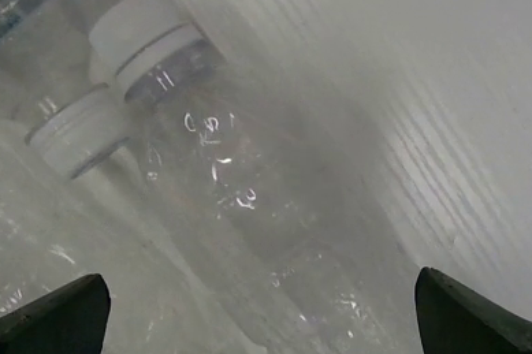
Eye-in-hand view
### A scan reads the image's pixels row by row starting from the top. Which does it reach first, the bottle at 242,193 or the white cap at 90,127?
The white cap

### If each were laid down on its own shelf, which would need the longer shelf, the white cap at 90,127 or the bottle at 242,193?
The bottle

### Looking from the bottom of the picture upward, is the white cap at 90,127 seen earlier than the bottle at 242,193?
No

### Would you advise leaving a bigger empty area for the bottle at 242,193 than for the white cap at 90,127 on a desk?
Yes

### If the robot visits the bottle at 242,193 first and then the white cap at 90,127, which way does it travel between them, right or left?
Left

